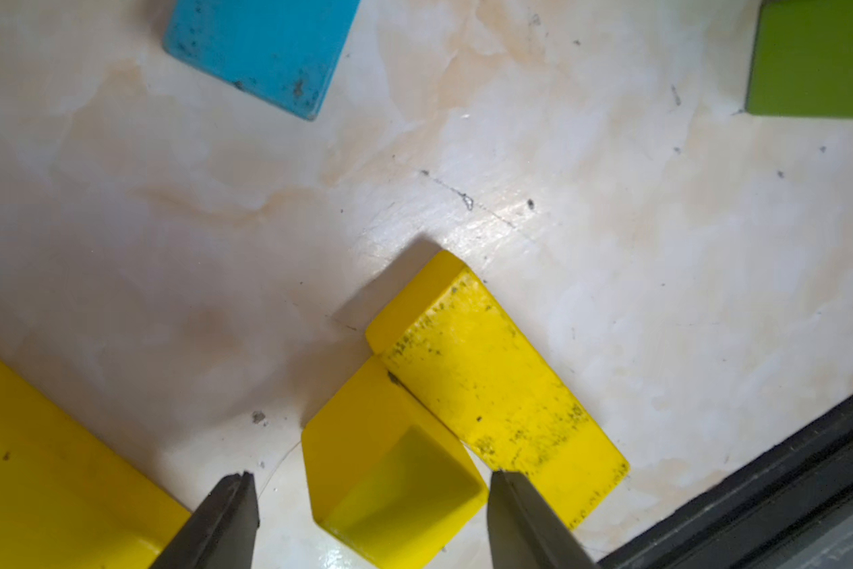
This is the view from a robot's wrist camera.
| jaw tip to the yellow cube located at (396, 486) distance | 0.7 centimetres. |
